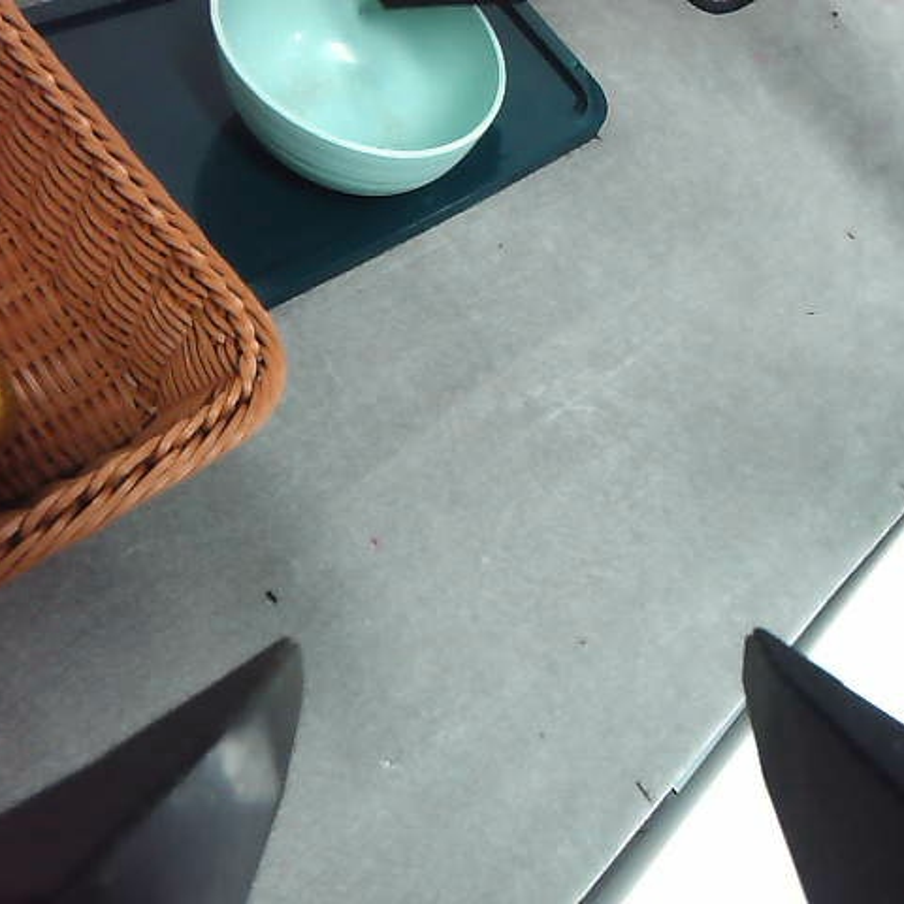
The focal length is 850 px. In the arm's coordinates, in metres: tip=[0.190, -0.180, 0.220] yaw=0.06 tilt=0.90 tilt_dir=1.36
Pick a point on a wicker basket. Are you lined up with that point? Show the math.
Wicker basket: at (145, 362)
Going straight down, the gripper lands at: (349, 812)
Error right in the picture ≈ -0.089 m
Error up in the picture ≈ 0.143 m
Picture right, in the arm's axes = (cos(yaw), sin(yaw)) = (cos(0.06), sin(0.06)) = (0.998, 0.060)
Picture up, in the arm's axes = (-sin(yaw), cos(yaw)) = (-0.060, 0.998)
Move = error right × picture right + error up × picture up = -0.089 × (0.998, 0.060) + 0.143 × (-0.060, 0.998) = (-0.097, 0.137) m
Target = tip + move = (0.190, -0.180) + (-0.097, 0.137) = (0.093, -0.043) m
Distance to move = √((-0.097)² + 0.137²) = 0.168 m
Lined up (within 0.02 m)? 0.168 ≥ 0.02, so no
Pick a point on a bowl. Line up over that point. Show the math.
Bowl: at (368, 95)
Going straight down, the gripper lands at: (349, 812)
Error right in the picture ≈ -0.023 m (measured in the arm's xy plane; from this camera angle, the point appears right of the landing spot)
Error up in the picture ≈ 0.313 m
Picture right, in the arm's axes = (cos(yaw), sin(yaw)) = (cos(0.06), sin(0.06)) = (0.998, 0.060)
Picture up, in the arm's axes = (-sin(yaw), cos(yaw)) = (-0.060, 0.998)
Move = error right × picture right + error up × picture up = -0.023 × (0.998, 0.060) + 0.313 × (-0.060, 0.998) = (-0.042, 0.311) m
Target = tip + move = (0.190, -0.180) + (-0.042, 0.311) = (0.148, 0.131) m
Distance to move = √((-0.042)² + 0.311²) = 0.314 m
Lined up before moving (within 0.02 m)? 0.314 ≥ 0.02, so no
